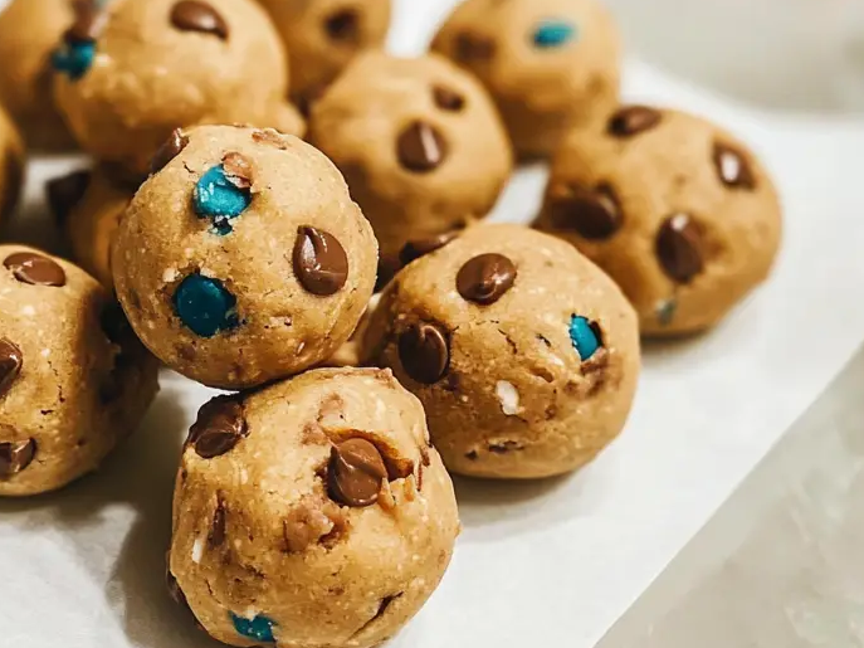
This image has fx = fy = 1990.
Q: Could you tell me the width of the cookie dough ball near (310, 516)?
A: The breadth of the cookie dough ball near (310, 516) is about 3.5 centimeters.
